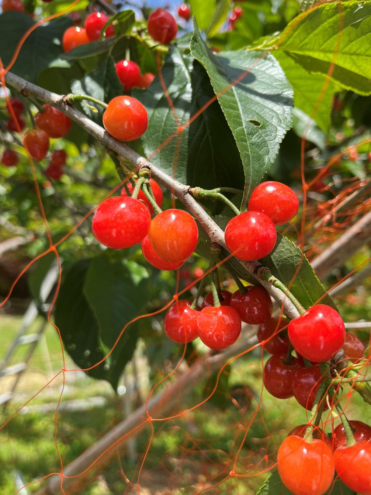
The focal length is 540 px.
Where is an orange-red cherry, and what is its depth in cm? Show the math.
Pixel: (120, 222)
Edges: (92, 229), (150, 214)
Apparent size = sqrt((150 - 92)**2 + (229 - 214)**2) = 60 px
Physical size ~ 2.2 cm
Distance = focal length * physical size / apparent size = 540 * 2.2 / 60 = 19.8 cm
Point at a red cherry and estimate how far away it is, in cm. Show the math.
Pixel: (317, 333)
Edges: (297, 352), (338, 313)
Apparent size = sqrt((338 - 297)**2 + (352 - 313)**2) = 57 px
Physical size ~ 1.9 cm
Distance = focal length * physical size / apparent size = 540 * 1.9 / 57 = 18.0 cm
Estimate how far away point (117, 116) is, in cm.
21.5
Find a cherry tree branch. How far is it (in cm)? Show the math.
Pixel: (155, 173)
Edges: (7, 72), (297, 312)
Apparent size = sqrt((297 - 7)**2 + (312 - 72)**2) = 376 px
Physical size ~ 14.9 cm
Distance = focal length * physical size / apparent size = 540 * 14.9 / 376 = 21.4 cm
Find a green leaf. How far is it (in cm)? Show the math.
Pixel: (250, 105)
Edges: (195, 25), (269, 167)
Apparent size = sqrt((269 - 195)**2 + (167 - 25)**2) = 160 px
Physical size ~ 7.1 cm
Distance = focal length * physical size / apparent size = 540 * 7.1 / 160 = 24.0 cm
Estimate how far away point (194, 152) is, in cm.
26.4
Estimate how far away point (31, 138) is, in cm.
29.7
